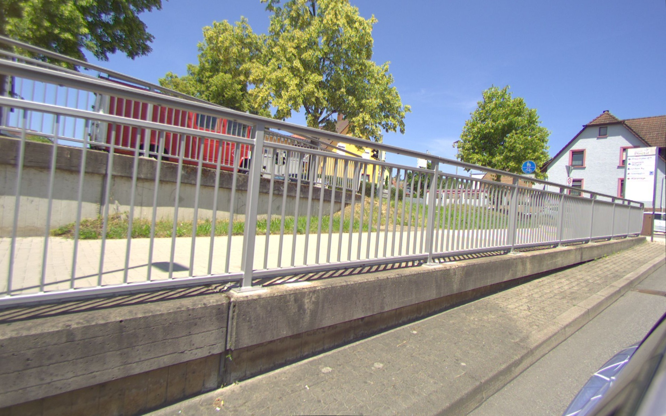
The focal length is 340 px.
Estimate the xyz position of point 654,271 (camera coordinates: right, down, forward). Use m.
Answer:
(7.54, 1.50, 7.97)

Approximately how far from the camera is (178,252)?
4354 mm

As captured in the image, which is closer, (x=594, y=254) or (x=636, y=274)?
(x=636, y=274)

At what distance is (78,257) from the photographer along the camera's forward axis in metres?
3.76

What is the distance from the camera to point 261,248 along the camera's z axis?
515 cm

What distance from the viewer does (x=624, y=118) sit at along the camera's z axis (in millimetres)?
31167

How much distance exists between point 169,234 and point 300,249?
7.44 ft

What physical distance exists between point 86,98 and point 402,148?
495cm

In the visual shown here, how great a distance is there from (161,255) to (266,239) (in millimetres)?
2179

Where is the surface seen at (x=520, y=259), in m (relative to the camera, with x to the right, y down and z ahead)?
(3.07, 0.85, 5.51)

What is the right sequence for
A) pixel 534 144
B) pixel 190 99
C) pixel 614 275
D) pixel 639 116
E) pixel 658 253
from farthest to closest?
pixel 639 116
pixel 534 144
pixel 658 253
pixel 614 275
pixel 190 99

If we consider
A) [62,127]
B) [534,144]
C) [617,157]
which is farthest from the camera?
[617,157]

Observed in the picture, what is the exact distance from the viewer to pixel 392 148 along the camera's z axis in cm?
363

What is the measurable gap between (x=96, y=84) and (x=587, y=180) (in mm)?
40945

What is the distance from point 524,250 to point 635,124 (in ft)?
129

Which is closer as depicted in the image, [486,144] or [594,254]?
[594,254]

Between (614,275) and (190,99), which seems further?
(614,275)

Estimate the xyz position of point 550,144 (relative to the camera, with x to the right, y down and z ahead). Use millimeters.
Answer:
(13120, -3393, 20327)

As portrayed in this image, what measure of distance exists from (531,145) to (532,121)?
2.10 meters

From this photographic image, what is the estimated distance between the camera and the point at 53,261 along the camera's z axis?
3.55m

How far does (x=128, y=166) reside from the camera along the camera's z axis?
5706 mm

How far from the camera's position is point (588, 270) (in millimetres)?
7066

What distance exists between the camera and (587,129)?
110 feet
